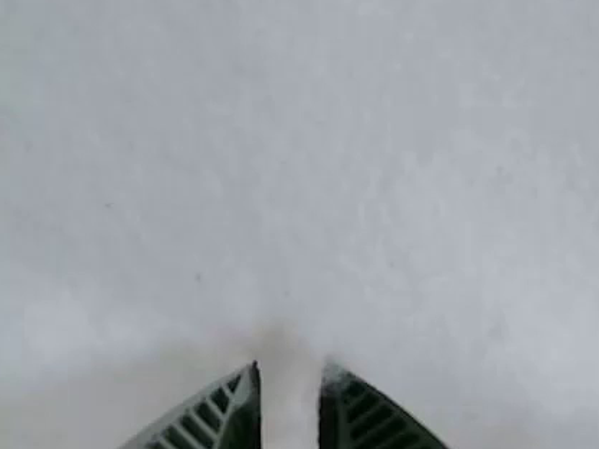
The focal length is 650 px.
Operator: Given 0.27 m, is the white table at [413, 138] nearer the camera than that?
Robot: yes
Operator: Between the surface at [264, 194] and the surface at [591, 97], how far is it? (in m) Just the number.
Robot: 0.068
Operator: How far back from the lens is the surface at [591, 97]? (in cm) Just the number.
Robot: 13.2
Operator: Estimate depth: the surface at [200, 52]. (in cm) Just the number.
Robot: 13.0
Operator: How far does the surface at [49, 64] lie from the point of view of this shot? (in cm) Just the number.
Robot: 12.9
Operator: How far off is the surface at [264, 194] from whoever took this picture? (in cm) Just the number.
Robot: 13.3
